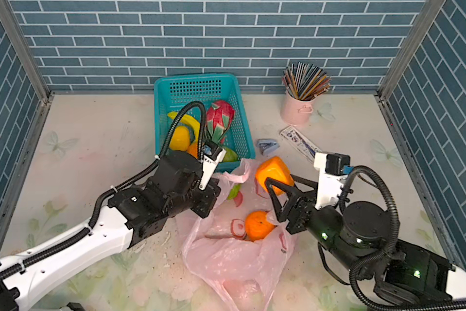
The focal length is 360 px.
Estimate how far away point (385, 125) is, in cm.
116.8
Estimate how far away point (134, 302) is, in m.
0.812
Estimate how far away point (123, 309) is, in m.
0.806
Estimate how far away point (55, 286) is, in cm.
47.3
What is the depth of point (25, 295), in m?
0.423
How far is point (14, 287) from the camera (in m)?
0.423
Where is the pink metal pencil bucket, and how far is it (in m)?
(295, 111), 1.091 m
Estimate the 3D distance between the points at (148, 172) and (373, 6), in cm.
82.7
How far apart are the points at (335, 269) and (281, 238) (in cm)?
23.7
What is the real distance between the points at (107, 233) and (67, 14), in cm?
74.6
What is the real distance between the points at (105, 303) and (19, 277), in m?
0.439
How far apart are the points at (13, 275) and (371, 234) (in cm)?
45.2
